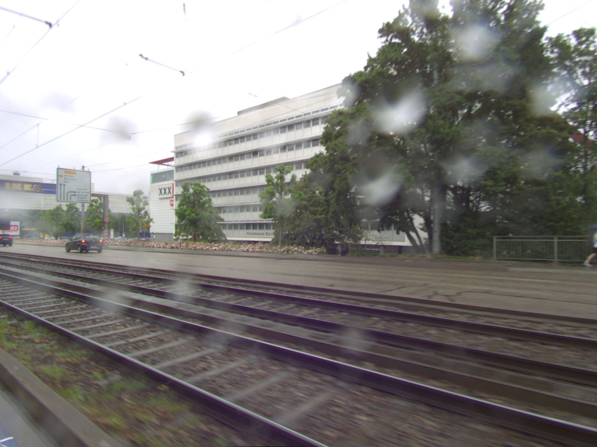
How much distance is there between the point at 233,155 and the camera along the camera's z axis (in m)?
74.7

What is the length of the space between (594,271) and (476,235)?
6.34m

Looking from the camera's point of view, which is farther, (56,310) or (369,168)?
(56,310)

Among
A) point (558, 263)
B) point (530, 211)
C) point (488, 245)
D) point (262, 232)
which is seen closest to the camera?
point (558, 263)

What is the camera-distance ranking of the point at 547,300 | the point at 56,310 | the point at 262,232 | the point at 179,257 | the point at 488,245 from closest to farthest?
the point at 547,300, the point at 488,245, the point at 179,257, the point at 56,310, the point at 262,232

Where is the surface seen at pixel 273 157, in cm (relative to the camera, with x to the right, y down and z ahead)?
(-473, -1180, 6821)

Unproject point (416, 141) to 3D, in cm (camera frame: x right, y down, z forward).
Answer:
(607, -413, 1977)

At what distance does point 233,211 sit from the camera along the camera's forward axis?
75123 millimetres

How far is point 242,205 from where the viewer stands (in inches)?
2865

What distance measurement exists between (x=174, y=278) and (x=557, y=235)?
16.8 meters

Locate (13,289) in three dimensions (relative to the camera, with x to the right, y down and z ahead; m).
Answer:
(-8.27, 1.87, 10.21)

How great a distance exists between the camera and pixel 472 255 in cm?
2021

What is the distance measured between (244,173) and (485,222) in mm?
57482

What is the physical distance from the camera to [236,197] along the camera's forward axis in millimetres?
74581

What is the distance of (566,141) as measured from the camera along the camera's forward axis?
1844 cm

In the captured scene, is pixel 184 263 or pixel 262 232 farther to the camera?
pixel 262 232

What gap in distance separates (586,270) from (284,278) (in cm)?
1105

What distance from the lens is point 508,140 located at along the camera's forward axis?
20.0m

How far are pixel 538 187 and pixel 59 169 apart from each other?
135ft

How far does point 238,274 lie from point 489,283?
25.6 feet

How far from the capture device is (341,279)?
37.9 ft

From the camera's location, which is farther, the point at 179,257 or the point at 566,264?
the point at 179,257

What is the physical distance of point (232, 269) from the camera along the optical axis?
600 inches
